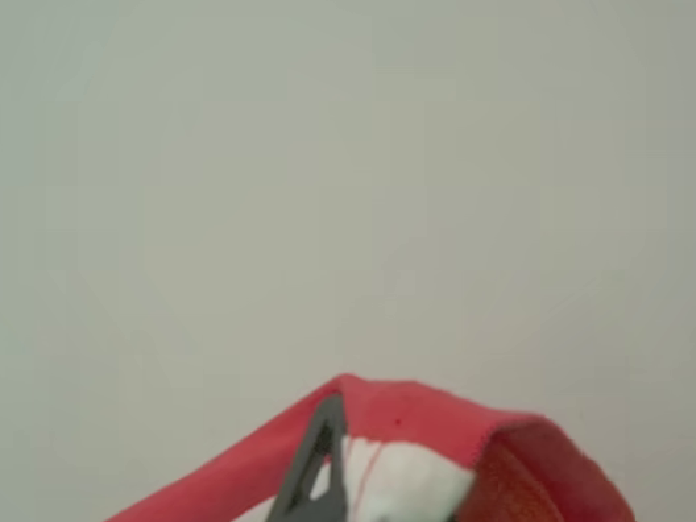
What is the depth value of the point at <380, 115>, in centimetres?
33.4 centimetres.

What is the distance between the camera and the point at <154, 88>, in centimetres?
35.0 centimetres.

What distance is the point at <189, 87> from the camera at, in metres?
0.348 metres.

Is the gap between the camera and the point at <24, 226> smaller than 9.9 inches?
No.

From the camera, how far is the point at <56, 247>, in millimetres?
374 millimetres.

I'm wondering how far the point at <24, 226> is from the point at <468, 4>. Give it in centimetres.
26.5 centimetres.

